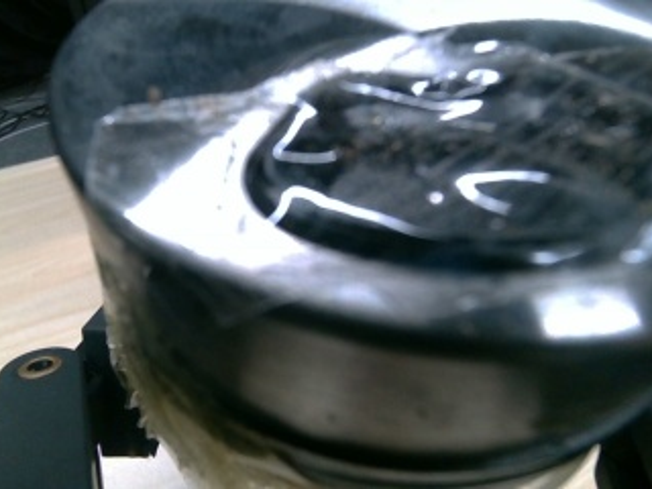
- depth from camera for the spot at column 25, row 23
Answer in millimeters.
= 1777
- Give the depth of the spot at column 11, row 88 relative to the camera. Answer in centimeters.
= 190.6
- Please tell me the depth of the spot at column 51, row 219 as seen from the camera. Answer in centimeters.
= 33.3
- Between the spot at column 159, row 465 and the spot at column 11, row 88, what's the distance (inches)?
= 92.5
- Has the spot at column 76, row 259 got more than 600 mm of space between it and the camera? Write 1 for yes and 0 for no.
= 0
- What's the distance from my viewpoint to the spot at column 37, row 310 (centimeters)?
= 26.5
